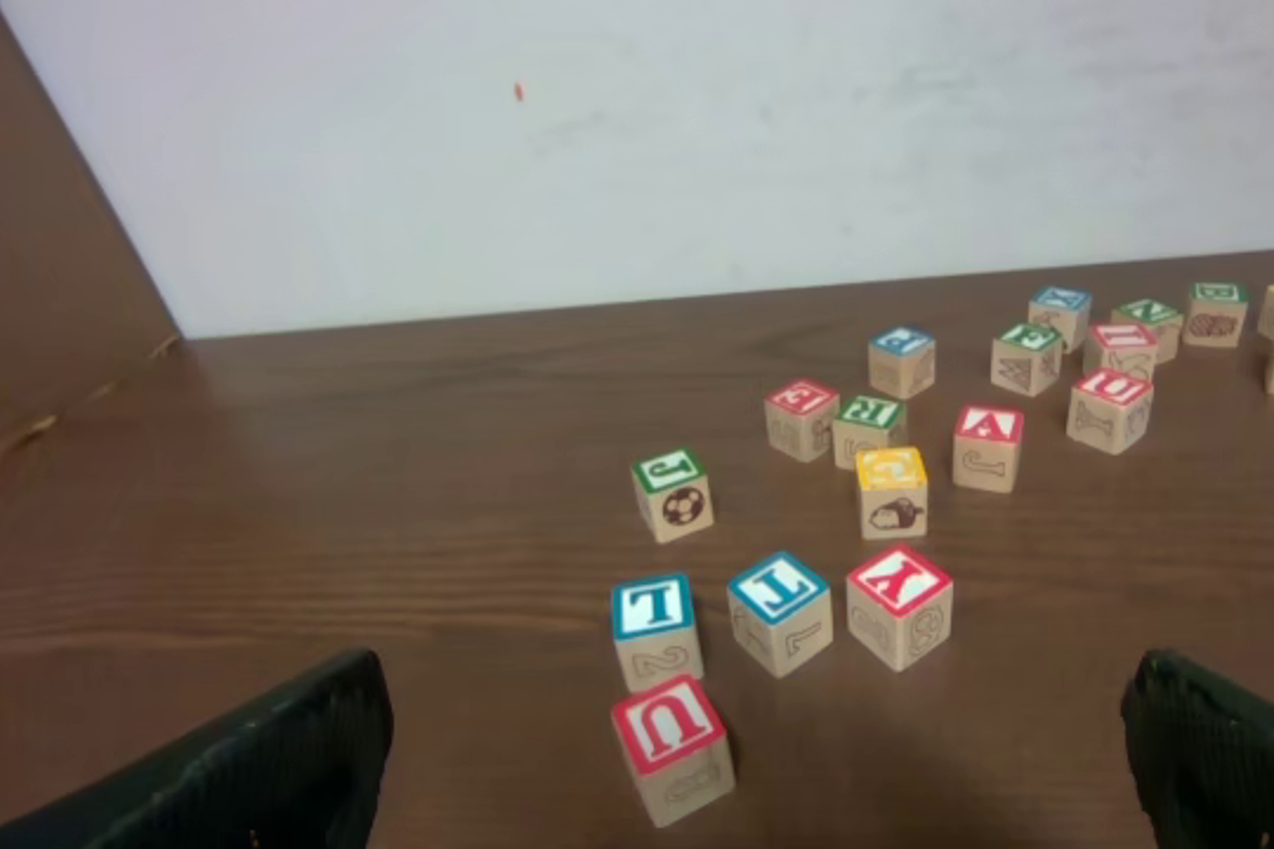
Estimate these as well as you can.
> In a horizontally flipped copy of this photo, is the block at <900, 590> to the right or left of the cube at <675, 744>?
Left
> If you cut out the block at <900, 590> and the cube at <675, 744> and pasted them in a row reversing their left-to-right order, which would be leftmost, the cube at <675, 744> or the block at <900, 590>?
The block
